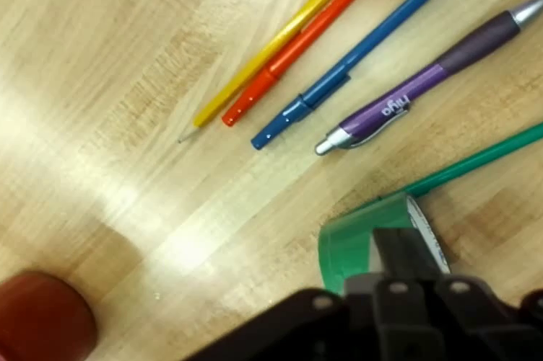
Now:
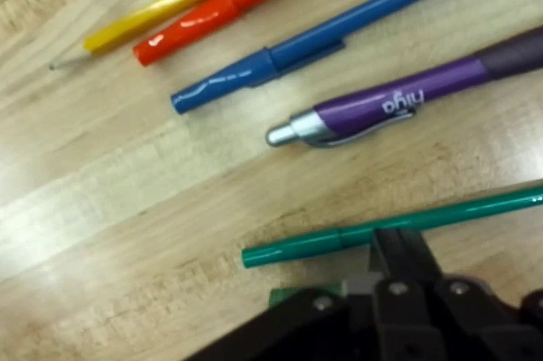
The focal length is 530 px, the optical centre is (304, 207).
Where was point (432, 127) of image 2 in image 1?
[425, 114]
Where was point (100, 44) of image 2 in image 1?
[202, 120]
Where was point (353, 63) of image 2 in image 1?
[360, 87]
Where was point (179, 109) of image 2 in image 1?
[257, 147]
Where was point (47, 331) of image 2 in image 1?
[217, 303]
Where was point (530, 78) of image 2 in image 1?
[486, 62]
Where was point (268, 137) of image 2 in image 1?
[316, 150]
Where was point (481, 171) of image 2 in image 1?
[471, 135]
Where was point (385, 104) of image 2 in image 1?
[384, 110]
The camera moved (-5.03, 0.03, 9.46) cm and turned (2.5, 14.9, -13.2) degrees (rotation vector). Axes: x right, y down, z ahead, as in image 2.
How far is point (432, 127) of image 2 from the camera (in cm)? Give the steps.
Match in image 1: (425, 114)
Lens distortion: small
With the camera's turn undone = (425, 114) rotated by (-2.5, -14.9, 13.2) degrees = (301, 153)
Parallax in x = 301 - 432 = -131 px
Pixels from centre = 301 - 304 = -3 px
Depth = (focal length × move right - pixels from centre × move ahead) / parallax = (530 × (-5.03) - (-3) × 9.46) / (-131) = (-2665.9 - (-28.38)) / (-131) = -2637.52 / (-131) = 20.1 cm
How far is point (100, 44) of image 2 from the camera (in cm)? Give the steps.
Match in image 1: (202, 120)
Lens distortion: small
With the camera's turn undone = (202, 120) rotated by (-2.5, -14.9, 13.2) degrees = (73, 98)
Parallax in y = 98 - 44 = 54 px
Pixels from centre = 98 - 207 = -109 px
Depth = (focal length × move down - pixels from centre × move ahead) / parallax = (530 × 0.03 - (-109) × 9.46) / 54 = (15.9 - (-1031.14)) / 54 = 1047.04 / 54 = 19.4 cm
